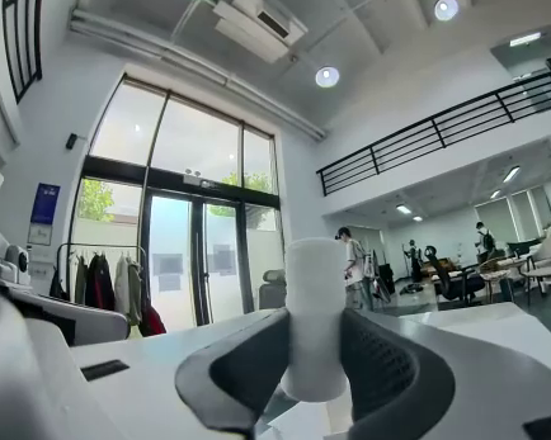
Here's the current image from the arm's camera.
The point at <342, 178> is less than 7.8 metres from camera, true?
Yes.
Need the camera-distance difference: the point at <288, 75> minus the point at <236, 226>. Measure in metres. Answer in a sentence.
The difference in camera distance, the point at <288, 75> minus the point at <236, 226>, is 0.79 metres.
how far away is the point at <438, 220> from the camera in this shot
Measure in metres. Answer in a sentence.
From the lens, the point at <438, 220> is about 5.29 metres away.
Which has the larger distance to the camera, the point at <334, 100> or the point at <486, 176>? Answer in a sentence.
Of the point at <334, 100> and the point at <486, 176>, the more remote from the camera is the point at <334, 100>.
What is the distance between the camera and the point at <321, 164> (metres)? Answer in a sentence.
The distance from the camera to the point at <321, 164> is 5.22 metres.
